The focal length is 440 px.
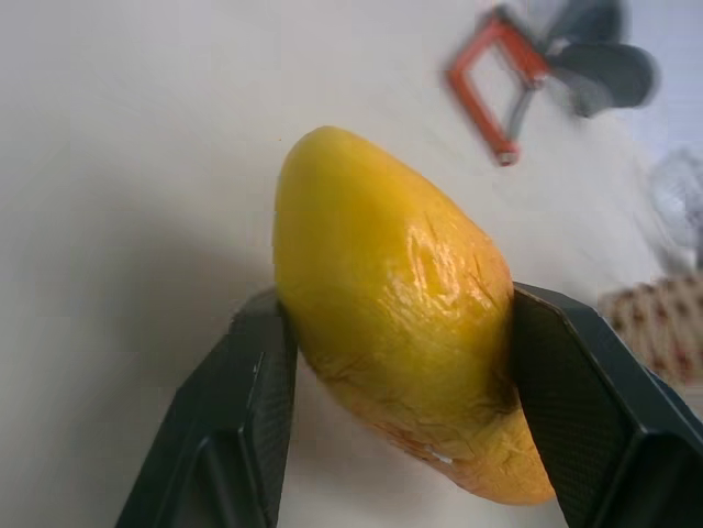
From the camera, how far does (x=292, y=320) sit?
0.078 metres

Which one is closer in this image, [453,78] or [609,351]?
[609,351]

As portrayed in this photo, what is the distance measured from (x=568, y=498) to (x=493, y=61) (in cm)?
26.7

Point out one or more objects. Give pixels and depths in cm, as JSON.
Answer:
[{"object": "mango", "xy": [400, 320], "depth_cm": 6.9}]

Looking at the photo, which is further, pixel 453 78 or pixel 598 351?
pixel 453 78

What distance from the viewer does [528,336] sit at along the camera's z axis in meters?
0.079

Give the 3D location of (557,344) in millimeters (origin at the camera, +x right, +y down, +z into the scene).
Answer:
(34, 13, 70)

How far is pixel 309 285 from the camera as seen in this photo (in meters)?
0.073

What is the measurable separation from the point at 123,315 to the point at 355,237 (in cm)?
5.6

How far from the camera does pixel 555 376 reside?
0.071 metres

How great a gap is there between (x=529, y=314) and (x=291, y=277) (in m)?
0.044

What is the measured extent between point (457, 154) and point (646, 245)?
273 millimetres

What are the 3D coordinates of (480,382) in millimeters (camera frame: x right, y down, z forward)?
(23, 21, 77)

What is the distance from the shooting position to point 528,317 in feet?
0.259

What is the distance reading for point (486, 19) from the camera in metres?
0.283

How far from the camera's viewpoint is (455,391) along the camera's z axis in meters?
0.075

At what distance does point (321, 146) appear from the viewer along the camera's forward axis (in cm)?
8.0

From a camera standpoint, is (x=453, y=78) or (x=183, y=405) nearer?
(x=183, y=405)
